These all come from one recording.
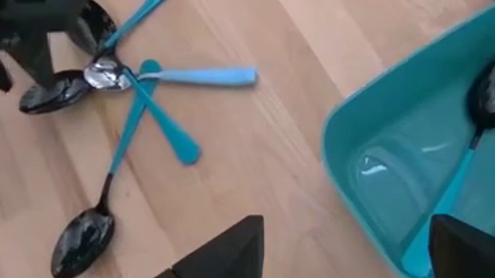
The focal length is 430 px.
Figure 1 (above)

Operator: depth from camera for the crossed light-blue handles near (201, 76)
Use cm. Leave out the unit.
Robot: 39.4
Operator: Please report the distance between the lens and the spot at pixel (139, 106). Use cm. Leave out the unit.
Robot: 40.3
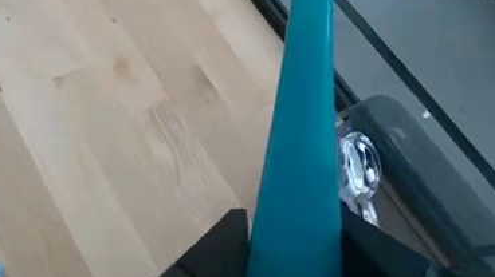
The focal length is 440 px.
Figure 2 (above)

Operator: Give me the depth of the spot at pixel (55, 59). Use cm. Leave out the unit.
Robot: 42.4
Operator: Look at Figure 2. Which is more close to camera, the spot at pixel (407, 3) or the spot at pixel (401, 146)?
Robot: spot at pixel (401, 146)
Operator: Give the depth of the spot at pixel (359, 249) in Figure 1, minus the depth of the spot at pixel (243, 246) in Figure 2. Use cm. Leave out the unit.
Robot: 24.4
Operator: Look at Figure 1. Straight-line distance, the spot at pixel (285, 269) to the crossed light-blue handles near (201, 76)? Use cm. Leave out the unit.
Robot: 18.3
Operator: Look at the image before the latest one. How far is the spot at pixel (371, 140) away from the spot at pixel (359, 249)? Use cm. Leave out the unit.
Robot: 8.9
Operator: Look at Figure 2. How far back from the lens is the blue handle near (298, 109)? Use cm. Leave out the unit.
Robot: 8.8
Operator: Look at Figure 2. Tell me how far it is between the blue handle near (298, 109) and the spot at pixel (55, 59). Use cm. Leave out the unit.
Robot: 39.7
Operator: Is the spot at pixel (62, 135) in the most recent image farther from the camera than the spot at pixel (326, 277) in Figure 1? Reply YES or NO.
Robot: YES
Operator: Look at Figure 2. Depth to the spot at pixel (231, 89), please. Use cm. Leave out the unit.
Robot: 46.4
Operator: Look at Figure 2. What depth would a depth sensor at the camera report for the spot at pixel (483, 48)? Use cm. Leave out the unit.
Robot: 210.6
